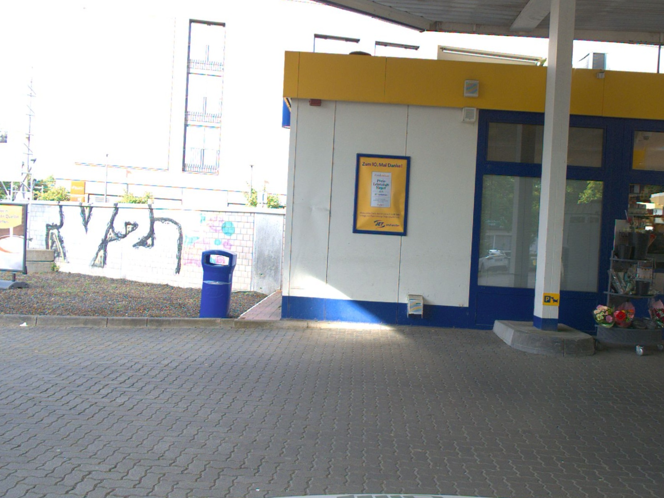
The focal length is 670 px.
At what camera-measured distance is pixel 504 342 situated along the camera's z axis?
841 centimetres

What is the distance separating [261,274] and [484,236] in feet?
20.1

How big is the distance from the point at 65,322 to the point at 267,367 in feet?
12.7

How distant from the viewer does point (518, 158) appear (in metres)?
9.29

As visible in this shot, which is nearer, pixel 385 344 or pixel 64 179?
pixel 385 344

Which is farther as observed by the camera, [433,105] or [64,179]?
[64,179]

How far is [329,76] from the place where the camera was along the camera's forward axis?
9.13 m

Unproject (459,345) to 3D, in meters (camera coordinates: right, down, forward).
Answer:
(1.55, 1.11, 8.10)

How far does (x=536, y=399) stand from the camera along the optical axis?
6.00 m

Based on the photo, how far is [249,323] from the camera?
919cm

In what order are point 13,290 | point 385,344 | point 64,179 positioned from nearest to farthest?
point 385,344
point 13,290
point 64,179

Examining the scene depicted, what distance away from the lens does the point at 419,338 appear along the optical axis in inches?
337

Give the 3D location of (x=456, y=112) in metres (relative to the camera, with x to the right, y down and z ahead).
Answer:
(1.72, -1.79, 9.18)

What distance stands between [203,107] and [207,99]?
60cm

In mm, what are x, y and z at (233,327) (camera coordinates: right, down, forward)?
(-1340, 1019, 9201)

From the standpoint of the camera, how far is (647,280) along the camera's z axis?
8.24 metres

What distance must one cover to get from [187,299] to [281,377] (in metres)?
6.12

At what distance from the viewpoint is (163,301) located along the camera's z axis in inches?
462

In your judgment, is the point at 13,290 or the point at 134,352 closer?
the point at 134,352

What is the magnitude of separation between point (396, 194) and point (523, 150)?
1.89 m

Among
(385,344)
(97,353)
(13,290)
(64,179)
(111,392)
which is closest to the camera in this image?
(111,392)

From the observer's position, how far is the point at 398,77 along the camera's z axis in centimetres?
911

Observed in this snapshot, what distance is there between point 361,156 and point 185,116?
106 feet
